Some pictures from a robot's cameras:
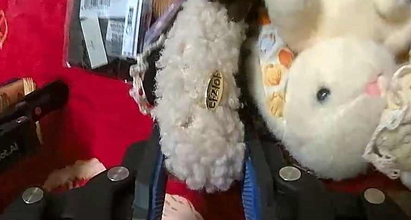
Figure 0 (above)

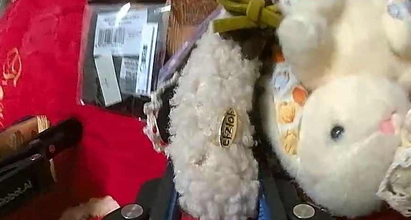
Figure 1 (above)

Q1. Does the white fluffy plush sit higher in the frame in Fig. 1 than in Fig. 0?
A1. No

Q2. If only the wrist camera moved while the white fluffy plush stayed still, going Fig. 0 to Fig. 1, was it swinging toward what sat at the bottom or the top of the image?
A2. The top

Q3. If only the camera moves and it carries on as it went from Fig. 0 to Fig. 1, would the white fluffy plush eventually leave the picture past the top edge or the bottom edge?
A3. The bottom edge

